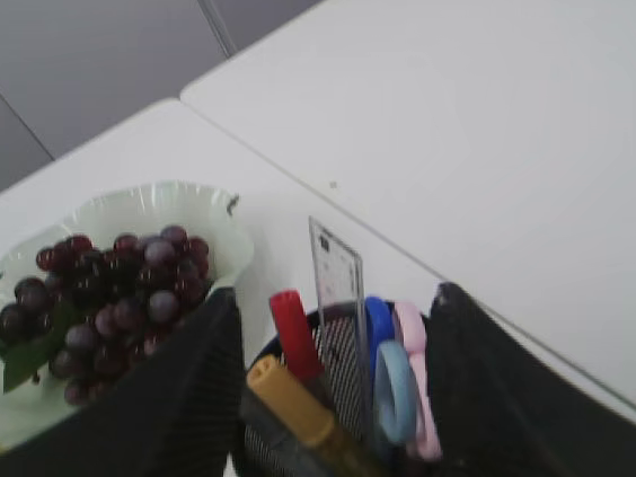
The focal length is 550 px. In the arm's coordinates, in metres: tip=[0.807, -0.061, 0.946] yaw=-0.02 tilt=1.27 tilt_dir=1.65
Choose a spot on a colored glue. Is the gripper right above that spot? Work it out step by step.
Colored glue: at (397, 392)
Going straight down, the gripper lands at: (390, 424)
Offset right in the picture: about 0.004 m
Offset up in the picture: about 0.006 m
Picture right, in the arm's axes = (cos(yaw), sin(yaw)) = (cos(-0.02), sin(-0.02)) = (1.000, -0.020)
Picture up, in the arm's axes = (-sin(yaw), cos(yaw)) = (0.020, 1.000)
Move = offset right * picture right + offset up * picture up = 0.004 * (1.000, -0.020) + 0.006 * (0.020, 1.000) = (0.004, 0.006) m
Goal = tip + move = (0.807, -0.061) + (0.004, 0.006) = (0.811, -0.055) m
Distance to move = sqrt(0.004^2 + 0.006^2) = 0.007 m
Lined up (within 0.02 m)? 0.007 < 0.02, so yes
